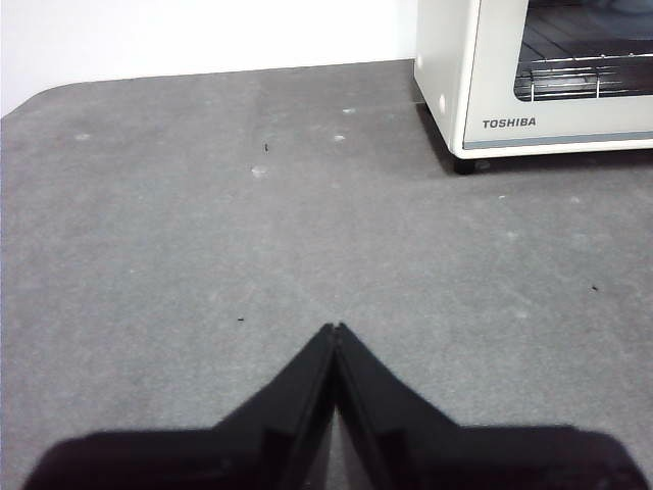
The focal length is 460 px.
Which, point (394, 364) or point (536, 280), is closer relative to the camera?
point (394, 364)

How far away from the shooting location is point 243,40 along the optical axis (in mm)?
665

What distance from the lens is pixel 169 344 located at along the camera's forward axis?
0.267m

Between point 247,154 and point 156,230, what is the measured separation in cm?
13.7

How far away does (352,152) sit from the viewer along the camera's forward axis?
454 mm

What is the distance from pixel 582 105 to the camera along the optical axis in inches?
13.96

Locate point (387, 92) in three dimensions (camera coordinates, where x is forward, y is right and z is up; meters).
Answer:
(0.584, 0.067, 0.193)

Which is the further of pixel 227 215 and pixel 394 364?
pixel 227 215

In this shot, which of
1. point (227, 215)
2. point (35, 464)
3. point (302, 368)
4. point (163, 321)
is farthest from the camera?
point (227, 215)

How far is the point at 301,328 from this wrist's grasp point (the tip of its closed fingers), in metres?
0.152

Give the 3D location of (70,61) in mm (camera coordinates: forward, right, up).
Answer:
(661, -374, 262)

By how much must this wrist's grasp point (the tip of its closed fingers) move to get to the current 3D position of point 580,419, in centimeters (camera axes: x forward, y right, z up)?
(9.5, 11.4, -5.2)

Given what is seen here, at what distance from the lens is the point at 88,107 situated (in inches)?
23.17

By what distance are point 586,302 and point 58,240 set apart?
0.371 metres

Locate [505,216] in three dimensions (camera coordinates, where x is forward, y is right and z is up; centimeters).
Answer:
(35.4, 13.0, 2.2)

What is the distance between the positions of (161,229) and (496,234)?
253 mm

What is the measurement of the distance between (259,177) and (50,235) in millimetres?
173

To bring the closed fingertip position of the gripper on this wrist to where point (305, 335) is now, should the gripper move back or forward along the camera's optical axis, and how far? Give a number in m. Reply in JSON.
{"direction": "forward", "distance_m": 0.145}

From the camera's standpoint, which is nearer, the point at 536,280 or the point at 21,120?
the point at 536,280

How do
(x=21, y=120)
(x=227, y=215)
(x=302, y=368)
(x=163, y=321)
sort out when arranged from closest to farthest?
(x=302, y=368) → (x=163, y=321) → (x=227, y=215) → (x=21, y=120)

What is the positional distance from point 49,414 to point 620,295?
0.324 m

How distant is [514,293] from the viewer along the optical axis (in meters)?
0.287

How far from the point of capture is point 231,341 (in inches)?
10.50

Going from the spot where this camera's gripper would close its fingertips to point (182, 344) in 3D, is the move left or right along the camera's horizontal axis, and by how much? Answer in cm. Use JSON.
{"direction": "left", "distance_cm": 8.8}

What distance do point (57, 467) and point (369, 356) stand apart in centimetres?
6.6

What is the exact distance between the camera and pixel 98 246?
13.66 inches

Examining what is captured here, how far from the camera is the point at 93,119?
55.4 cm
